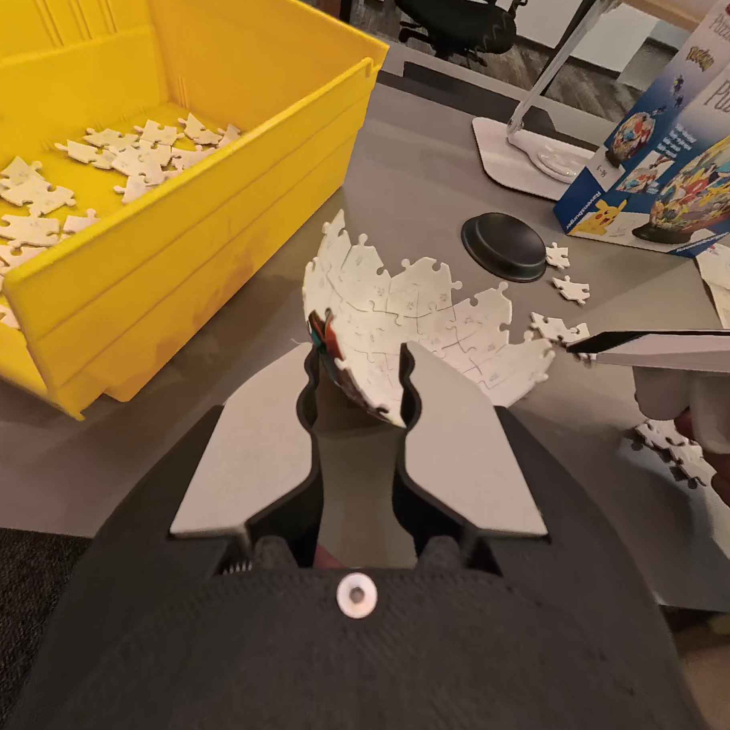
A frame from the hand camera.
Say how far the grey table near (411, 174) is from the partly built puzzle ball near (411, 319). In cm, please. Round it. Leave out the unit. 23
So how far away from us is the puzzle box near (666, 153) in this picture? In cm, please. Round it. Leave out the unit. 29
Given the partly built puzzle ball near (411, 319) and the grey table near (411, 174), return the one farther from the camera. grey table
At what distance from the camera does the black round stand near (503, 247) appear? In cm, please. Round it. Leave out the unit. 30
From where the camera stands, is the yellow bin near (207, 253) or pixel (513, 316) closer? yellow bin near (207, 253)
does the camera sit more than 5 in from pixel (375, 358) yes
